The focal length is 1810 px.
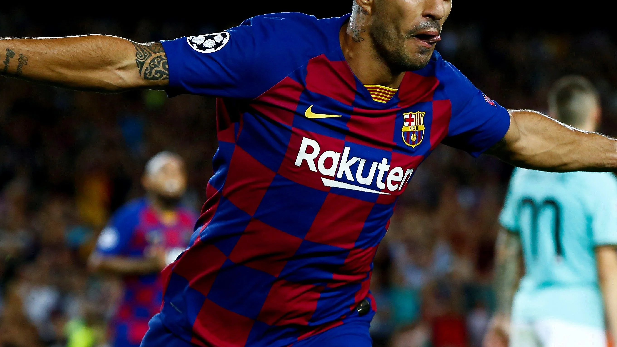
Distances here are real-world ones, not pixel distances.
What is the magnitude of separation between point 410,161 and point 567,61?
23329 mm

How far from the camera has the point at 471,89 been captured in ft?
22.5

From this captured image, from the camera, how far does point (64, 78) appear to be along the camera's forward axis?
211 inches

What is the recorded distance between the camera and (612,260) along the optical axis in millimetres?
9089

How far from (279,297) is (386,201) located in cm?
53

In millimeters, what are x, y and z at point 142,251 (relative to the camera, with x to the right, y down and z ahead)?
(-1250, 586, 13614)

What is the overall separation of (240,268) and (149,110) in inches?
788

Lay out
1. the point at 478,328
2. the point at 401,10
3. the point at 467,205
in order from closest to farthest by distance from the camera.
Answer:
the point at 401,10 → the point at 478,328 → the point at 467,205

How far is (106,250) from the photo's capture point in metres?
13.4

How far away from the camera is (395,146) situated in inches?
251

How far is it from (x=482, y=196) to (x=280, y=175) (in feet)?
59.9

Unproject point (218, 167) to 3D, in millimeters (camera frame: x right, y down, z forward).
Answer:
(-322, -21, 6484)

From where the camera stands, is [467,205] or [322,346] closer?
[322,346]

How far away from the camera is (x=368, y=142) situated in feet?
20.6

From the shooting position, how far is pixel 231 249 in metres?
6.25

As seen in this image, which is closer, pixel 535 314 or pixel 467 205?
pixel 535 314

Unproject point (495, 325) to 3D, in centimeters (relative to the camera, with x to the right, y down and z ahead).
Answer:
(107, 87, 1037)

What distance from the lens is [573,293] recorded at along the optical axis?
30.2 ft

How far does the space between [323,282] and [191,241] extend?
0.63 metres

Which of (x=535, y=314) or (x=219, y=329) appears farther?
(x=535, y=314)

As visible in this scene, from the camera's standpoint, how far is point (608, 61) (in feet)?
96.4

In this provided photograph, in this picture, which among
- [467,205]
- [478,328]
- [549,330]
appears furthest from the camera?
[467,205]

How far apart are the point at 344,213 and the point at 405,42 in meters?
0.62
